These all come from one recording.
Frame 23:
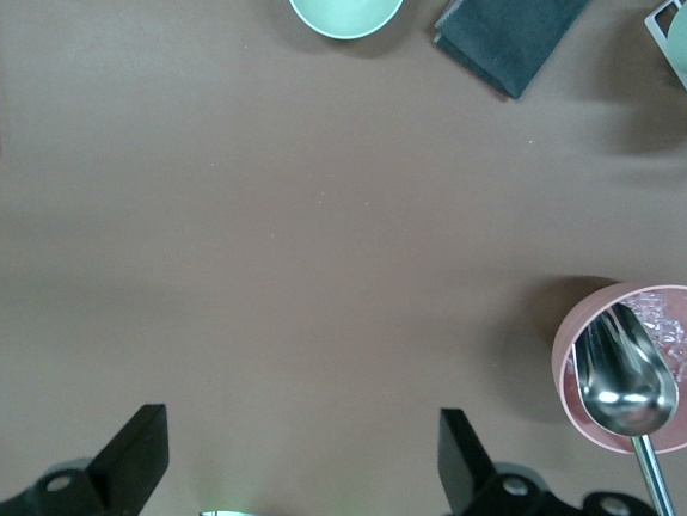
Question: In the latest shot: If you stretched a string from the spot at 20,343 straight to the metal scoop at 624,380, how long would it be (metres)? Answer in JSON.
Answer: {"result_m": 0.740}

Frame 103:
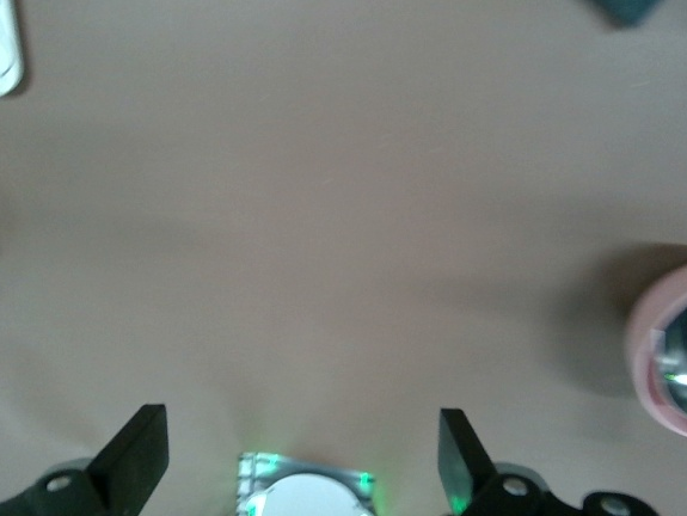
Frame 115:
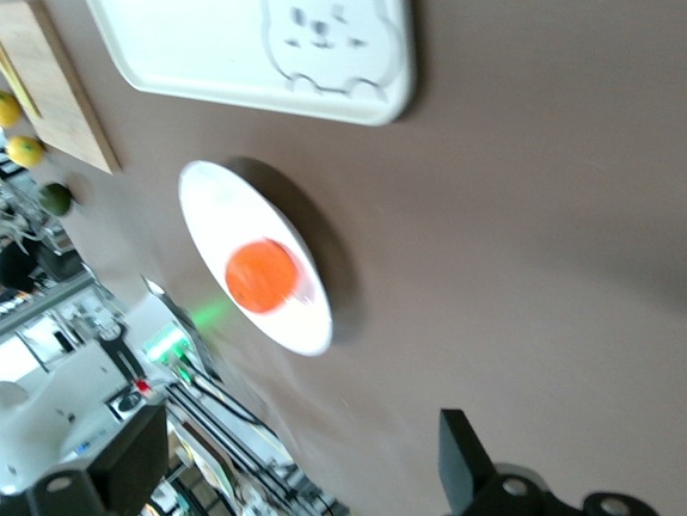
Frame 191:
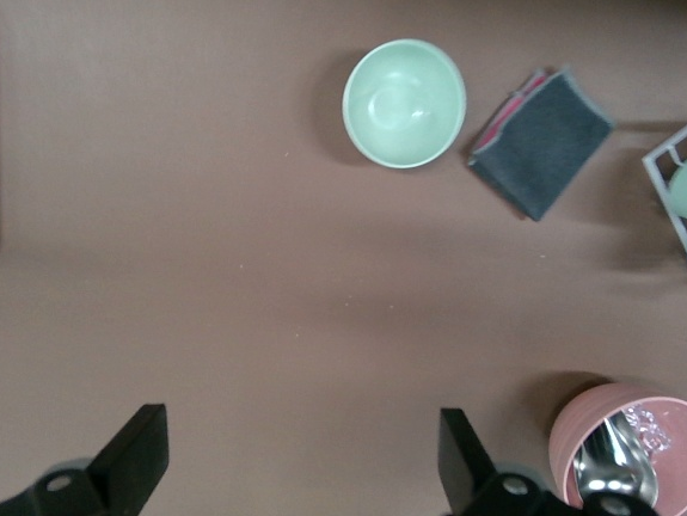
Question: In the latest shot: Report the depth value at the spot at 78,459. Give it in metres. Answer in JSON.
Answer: {"result_m": 0.561}

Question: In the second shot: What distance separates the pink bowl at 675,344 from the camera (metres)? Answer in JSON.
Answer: {"result_m": 0.473}

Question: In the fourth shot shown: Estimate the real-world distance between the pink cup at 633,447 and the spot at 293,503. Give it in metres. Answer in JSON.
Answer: {"result_m": 0.445}

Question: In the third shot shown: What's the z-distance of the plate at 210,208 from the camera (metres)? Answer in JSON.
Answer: {"result_m": 0.480}

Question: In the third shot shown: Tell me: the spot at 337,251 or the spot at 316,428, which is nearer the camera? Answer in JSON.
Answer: {"result": "spot at 337,251"}

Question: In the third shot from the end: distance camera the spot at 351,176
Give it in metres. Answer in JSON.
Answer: {"result_m": 0.494}

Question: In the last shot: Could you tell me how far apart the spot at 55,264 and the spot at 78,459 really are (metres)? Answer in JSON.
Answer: {"result_m": 0.248}

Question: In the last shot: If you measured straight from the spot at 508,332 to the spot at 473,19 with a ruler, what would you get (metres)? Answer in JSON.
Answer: {"result_m": 0.371}

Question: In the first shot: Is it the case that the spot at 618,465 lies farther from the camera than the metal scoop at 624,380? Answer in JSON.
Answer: {"result": true}

